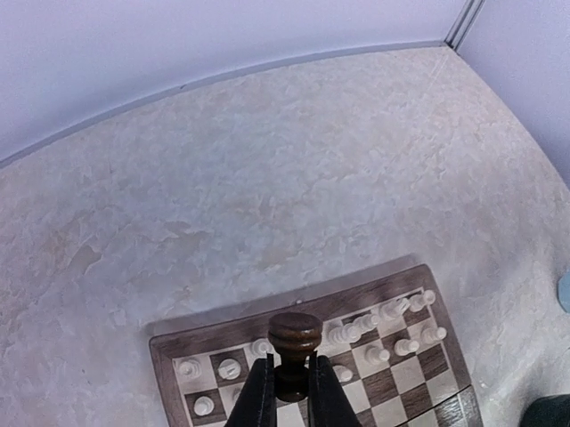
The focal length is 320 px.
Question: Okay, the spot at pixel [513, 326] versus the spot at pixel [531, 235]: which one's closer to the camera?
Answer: the spot at pixel [513, 326]

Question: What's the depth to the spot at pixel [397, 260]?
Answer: roughly 33.7 centimetres

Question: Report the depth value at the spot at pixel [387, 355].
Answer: roughly 23.9 centimetres

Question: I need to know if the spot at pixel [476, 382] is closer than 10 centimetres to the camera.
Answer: no

